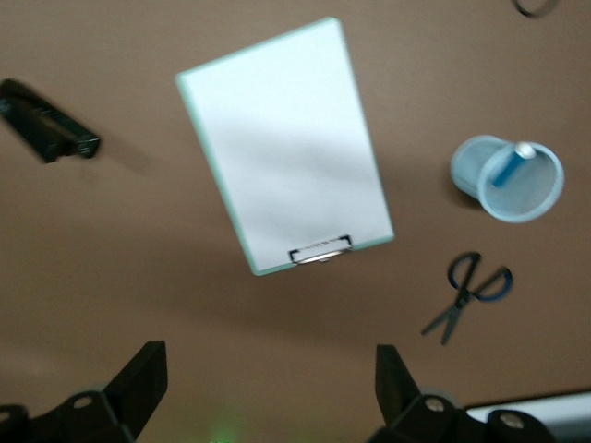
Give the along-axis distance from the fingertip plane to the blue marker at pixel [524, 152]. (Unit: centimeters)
About 21.5 centimeters, forward only.
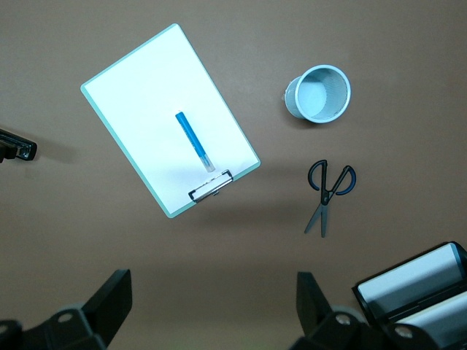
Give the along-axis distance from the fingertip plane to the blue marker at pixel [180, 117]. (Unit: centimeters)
About 38.6 centimeters, forward only.
